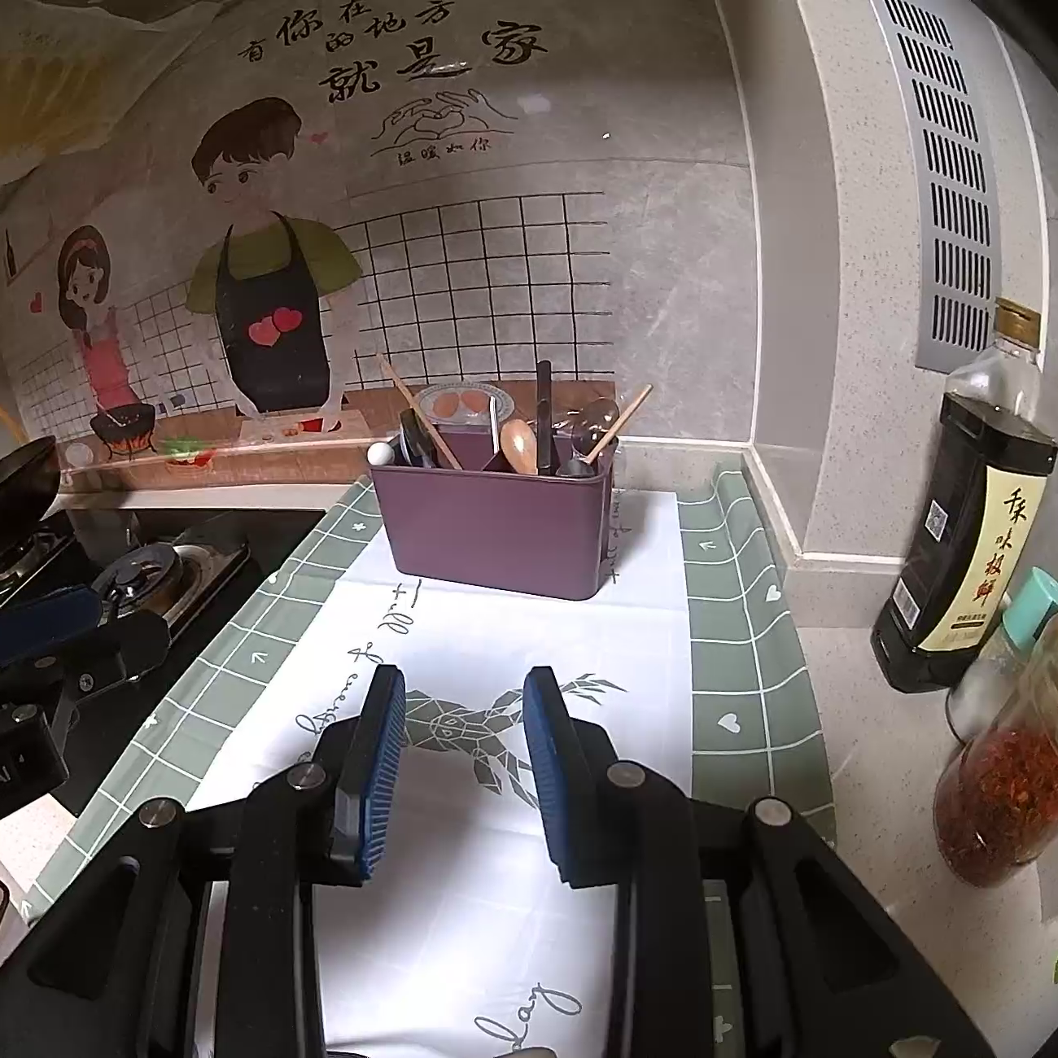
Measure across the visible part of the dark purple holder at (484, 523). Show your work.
Actual size ≈ 18.3 cm
Edges: (378, 496), (608, 523)
Size in the image = √((608 - 378)² + (523 - 496)²) = 232 px
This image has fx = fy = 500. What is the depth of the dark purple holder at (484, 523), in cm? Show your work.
Depth = focal length × actual size / size in the image = 500 × 18.3 / 232 = 39.4 cm
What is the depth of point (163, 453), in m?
0.716
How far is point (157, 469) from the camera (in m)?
0.726
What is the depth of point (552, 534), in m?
0.358
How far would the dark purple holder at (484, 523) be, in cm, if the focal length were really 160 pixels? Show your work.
Depth = focal length × actual size / size in the image = 160 × 18.3 / 232 = 12.6 cm
